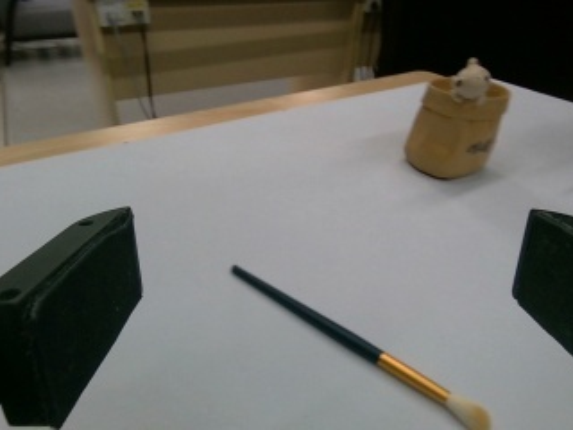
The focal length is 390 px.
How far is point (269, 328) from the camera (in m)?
0.220
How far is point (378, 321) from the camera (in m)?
0.227
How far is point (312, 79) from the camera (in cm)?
196.9
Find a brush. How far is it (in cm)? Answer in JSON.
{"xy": [470, 412], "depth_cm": 17.8}
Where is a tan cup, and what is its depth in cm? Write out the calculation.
Position in the image: (453, 131)
Edge pixels: (418, 114), (494, 139)
Size in the image = √((494 - 418)² + (139 - 114)²) = 80 px
Real size ≈ 7.3 cm
Depth = focal length × real size / size in the image = 390 × 7.3 / 80 = 35.6 cm
